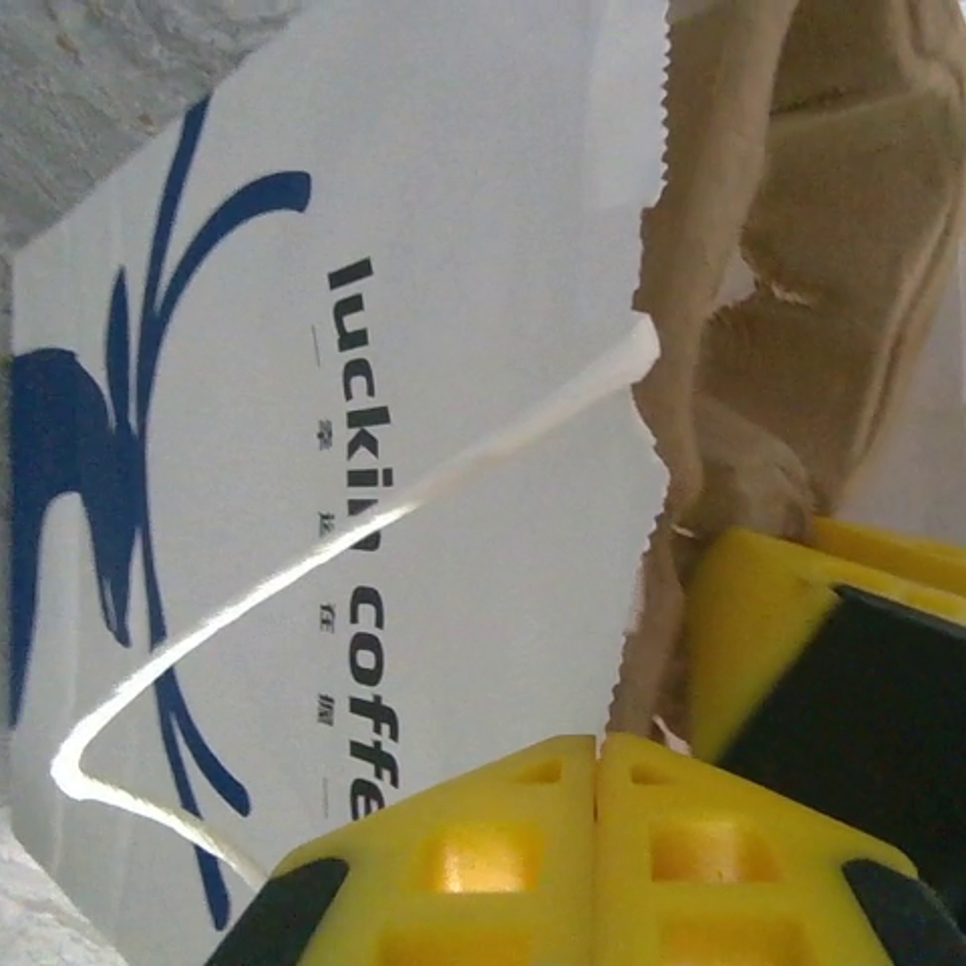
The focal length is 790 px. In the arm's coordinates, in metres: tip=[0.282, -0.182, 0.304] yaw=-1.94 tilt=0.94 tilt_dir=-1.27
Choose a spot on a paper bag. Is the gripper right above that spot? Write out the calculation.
Paper bag: pixel (367, 262)
Going straight down, the gripper lands at: (114, 649)
Gap right in the image ~ 0.001 m
Gap up in the image ~ 0.078 m
Image right, in the arm's axes = (cos(yaw), sin(yaw)) = (cos(-1.94), sin(-1.94)) = (-0.361, -0.933)
Image up, in the arm's axes = (-sin(yaw), cos(yaw)) = (0.933, -0.361)
Move = gap right * image right + gap up * image up = 0.001 * (-0.361, -0.933) + 0.078 * (0.933, -0.361) = (0.072, -0.029) m
New position = tip + move = (0.282, -0.182) + (0.072, -0.029) = (0.354, -0.211) m
Length of the move = sqrt(0.072**2 + (-0.029)**2) = 0.078 m
Lined up (within 0.02 m)? 0.078 >= 0.02, so no
